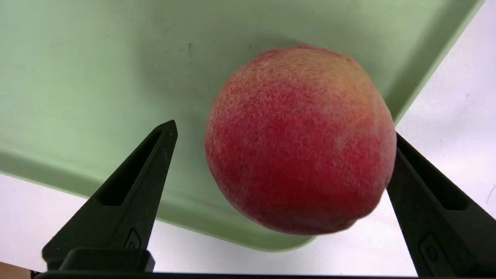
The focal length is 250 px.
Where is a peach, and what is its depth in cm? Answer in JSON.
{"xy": [298, 140], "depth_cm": 7.1}
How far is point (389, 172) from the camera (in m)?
0.077
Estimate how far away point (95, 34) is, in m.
0.125
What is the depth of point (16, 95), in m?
0.146
